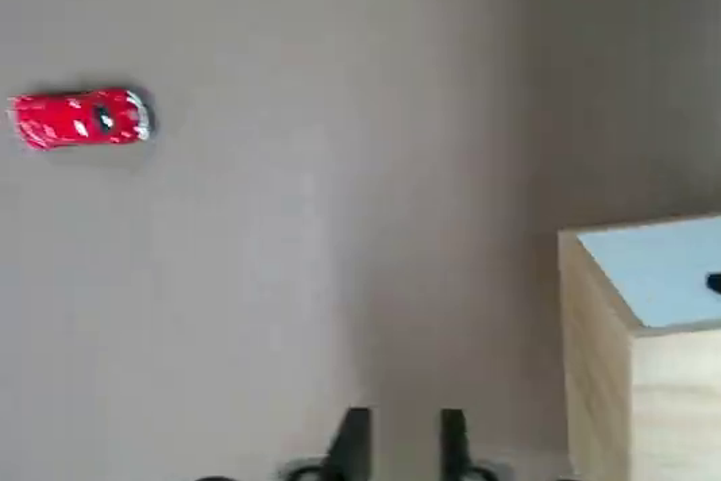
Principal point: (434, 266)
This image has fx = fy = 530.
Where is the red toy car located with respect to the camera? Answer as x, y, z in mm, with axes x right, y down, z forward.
(-276, -128, 441)
